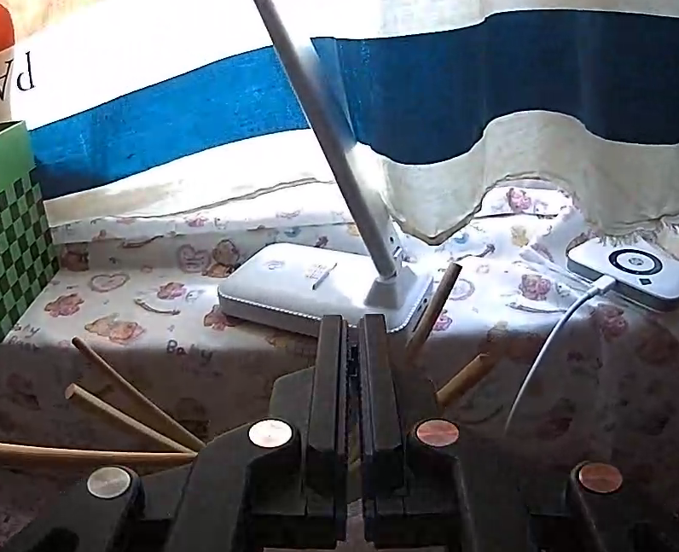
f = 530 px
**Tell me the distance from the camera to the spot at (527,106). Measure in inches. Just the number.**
12.1

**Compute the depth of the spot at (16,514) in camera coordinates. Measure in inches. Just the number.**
13.4

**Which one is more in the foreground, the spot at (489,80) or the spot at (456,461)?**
spot at (456,461)

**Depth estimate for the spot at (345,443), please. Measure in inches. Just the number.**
3.3

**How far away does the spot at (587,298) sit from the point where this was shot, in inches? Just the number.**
12.7

